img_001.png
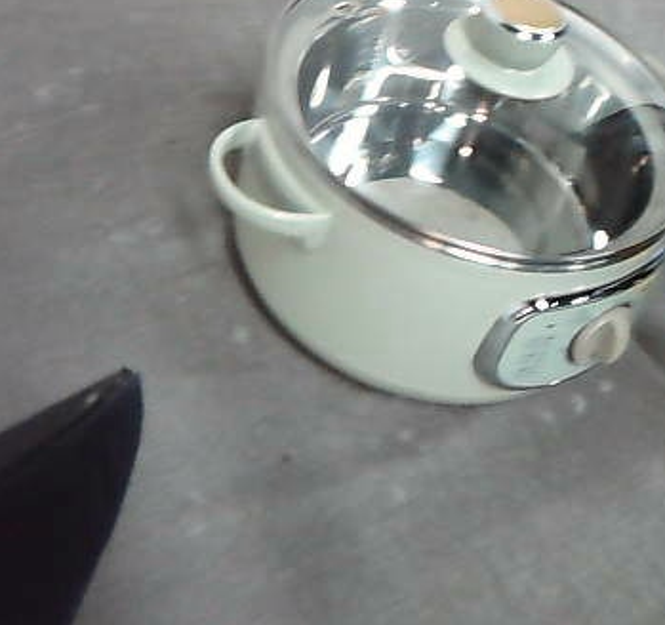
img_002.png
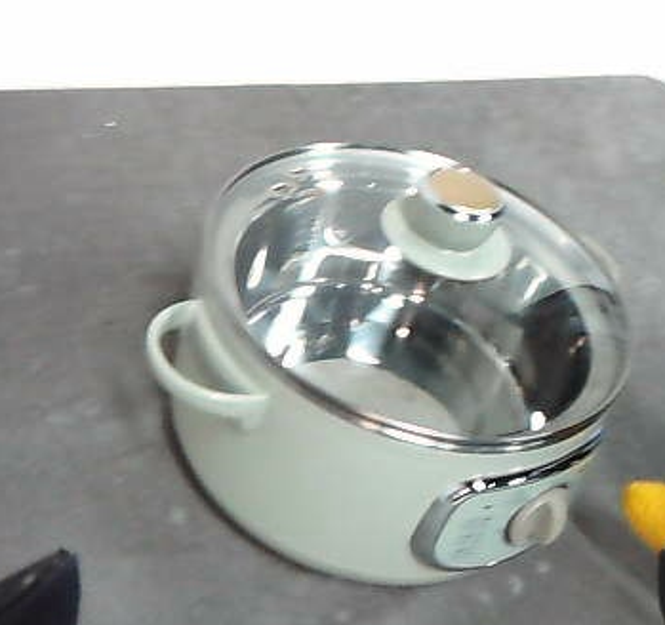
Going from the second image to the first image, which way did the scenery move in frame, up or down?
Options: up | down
up
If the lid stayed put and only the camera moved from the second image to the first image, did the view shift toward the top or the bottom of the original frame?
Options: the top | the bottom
the bottom
